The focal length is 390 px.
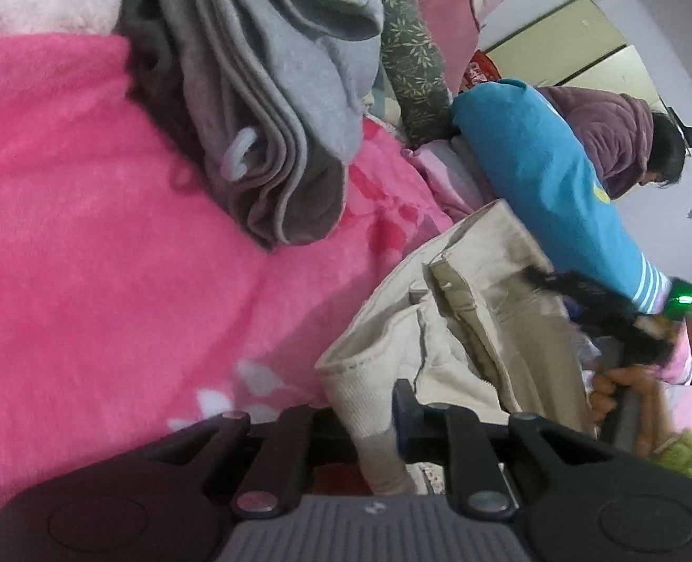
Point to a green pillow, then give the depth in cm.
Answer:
(412, 63), 48.1 cm

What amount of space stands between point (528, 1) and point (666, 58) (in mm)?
1221

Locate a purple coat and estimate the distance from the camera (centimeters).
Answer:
(617, 131), 67.9 centimeters

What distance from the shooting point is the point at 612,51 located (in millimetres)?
1414

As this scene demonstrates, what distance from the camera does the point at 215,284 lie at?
13.4 centimetres

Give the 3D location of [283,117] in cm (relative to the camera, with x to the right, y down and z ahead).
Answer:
(-2.4, -6.3, 14.0)

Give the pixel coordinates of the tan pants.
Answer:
(481, 326)

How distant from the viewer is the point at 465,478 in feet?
0.212

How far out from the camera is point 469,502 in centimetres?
5.7

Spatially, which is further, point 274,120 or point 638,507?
point 274,120

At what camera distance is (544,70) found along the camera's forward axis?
5.279 ft

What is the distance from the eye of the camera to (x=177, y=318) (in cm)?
11.1

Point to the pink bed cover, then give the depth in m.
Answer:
(82, 252), 0.089 m

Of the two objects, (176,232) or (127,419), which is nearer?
(127,419)

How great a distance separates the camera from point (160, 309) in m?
0.107

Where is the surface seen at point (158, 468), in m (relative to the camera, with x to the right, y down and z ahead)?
(-0.038, 0.037, 0.065)

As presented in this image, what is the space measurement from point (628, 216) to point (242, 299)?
2635mm

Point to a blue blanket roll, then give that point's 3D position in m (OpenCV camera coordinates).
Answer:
(544, 173), at (0.264, -0.148, 0.466)

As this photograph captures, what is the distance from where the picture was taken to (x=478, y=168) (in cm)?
54.2

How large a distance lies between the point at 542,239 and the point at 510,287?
0.804 feet

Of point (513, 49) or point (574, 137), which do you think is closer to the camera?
point (574, 137)

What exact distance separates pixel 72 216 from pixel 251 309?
0.074 m
